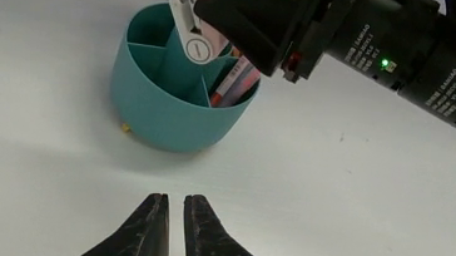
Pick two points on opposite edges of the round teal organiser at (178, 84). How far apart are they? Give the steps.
Actual size ≈ 13.8 cm
Opposite edges: (120, 46), (227, 131)
Size in the image = sqrt((227 - 120)^2 + (131 - 46)^2) = 137 px
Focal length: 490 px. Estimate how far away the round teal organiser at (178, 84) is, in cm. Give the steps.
Depth = focal length * actual size / size in the image = 490 * 13.8 / 137 = 49.4 cm
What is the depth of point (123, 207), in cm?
47.6
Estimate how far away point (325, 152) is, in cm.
62.8
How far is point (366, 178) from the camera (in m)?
0.629
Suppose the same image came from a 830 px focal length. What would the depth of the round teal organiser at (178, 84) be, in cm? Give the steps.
Depth = focal length * actual size / size in the image = 830 * 13.8 / 137 = 83.6 cm
